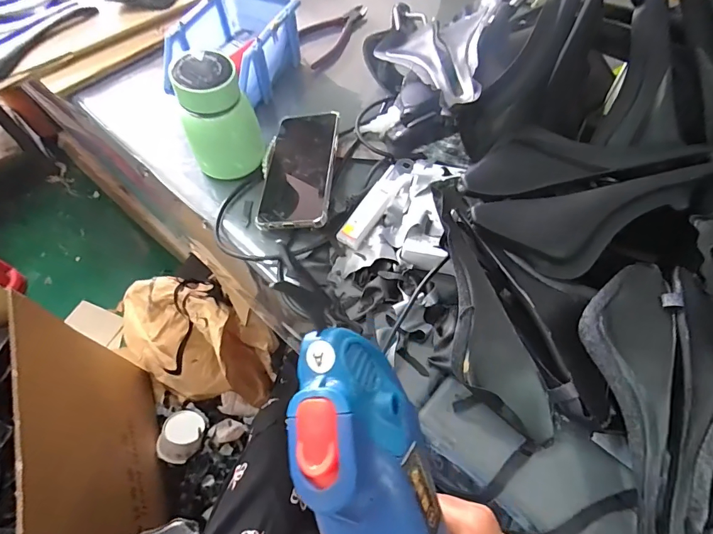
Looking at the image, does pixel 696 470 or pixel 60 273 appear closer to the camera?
pixel 696 470

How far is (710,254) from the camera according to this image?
14.17 inches

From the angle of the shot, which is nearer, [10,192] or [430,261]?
[430,261]

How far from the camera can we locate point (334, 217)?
0.44 m

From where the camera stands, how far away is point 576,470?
1.087ft

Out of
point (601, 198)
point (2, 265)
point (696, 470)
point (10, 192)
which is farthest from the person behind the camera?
point (10, 192)

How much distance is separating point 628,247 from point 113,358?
0.94 meters

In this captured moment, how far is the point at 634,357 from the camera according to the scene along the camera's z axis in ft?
1.04

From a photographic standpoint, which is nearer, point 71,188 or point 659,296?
point 659,296

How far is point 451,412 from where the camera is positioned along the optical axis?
0.35 metres

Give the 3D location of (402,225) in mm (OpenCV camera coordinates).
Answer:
(48, -43, 426)

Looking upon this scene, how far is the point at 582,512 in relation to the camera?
315mm

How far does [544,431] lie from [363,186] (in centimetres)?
29.8

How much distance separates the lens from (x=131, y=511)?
83.9cm

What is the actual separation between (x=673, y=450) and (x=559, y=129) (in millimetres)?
316

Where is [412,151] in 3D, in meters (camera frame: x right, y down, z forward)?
(0.064, -0.132, 0.467)

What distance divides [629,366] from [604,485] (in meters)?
0.10

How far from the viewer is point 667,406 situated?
1.017 ft

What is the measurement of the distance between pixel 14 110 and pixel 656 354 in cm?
216.7

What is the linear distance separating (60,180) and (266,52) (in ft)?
5.15

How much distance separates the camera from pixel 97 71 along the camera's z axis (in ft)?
1.94

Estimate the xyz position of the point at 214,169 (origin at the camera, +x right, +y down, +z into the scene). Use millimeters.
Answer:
(-168, -115, 482)

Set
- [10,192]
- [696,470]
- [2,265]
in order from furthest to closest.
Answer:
1. [10,192]
2. [2,265]
3. [696,470]
